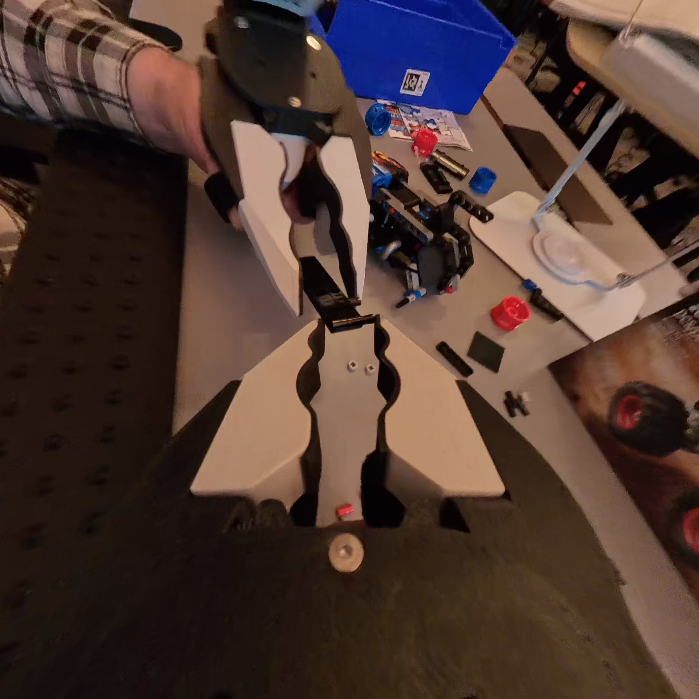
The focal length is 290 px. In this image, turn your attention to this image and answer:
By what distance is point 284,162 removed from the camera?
0.161 m

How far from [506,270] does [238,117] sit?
31.6cm

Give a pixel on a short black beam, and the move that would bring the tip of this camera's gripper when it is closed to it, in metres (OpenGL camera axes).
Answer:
(454, 359), offset (0.093, -0.024, -0.109)

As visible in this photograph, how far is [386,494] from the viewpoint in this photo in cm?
20.3

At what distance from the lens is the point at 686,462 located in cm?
21.0

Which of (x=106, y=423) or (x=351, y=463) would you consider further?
(x=351, y=463)

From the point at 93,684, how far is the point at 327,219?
0.207 meters

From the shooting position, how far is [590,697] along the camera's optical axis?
1.43 inches

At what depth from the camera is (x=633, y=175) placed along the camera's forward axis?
1574 millimetres

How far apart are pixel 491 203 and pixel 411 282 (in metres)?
0.233

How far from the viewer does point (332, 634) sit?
1.61 inches

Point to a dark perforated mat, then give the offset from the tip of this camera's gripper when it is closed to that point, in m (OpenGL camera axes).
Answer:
[94,302], offset (-0.168, 0.016, -0.041)

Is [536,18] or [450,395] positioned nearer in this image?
[450,395]

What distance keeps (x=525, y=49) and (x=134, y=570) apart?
4009 millimetres

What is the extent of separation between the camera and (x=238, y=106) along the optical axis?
15.2 centimetres

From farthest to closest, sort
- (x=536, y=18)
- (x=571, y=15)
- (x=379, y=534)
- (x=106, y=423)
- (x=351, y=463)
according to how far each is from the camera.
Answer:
1. (x=536, y=18)
2. (x=571, y=15)
3. (x=351, y=463)
4. (x=106, y=423)
5. (x=379, y=534)

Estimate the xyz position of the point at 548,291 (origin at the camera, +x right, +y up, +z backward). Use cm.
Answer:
(23.4, 6.9, -34.5)

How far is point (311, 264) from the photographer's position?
184mm

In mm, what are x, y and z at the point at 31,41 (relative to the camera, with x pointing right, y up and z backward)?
(-223, 216, -206)
